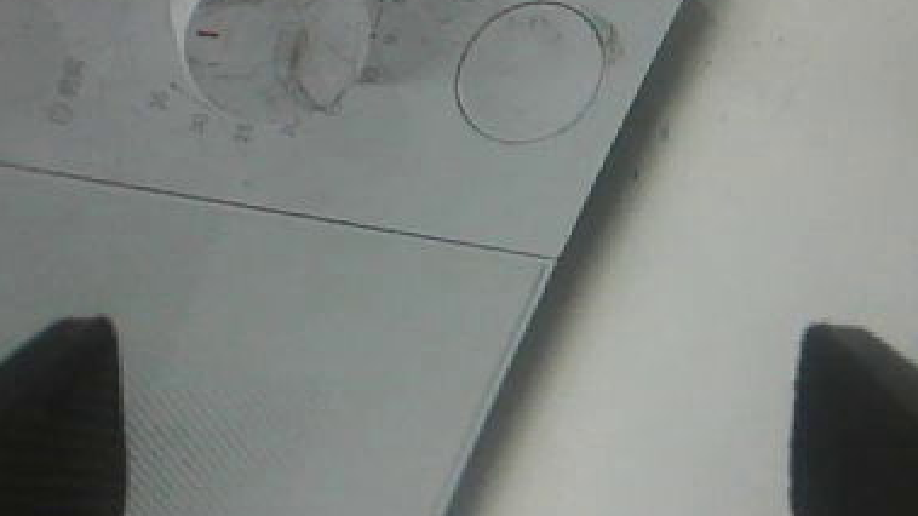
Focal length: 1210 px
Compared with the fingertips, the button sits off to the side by 1.8 centimeters right.
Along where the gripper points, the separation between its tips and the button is 15.4 centimeters.
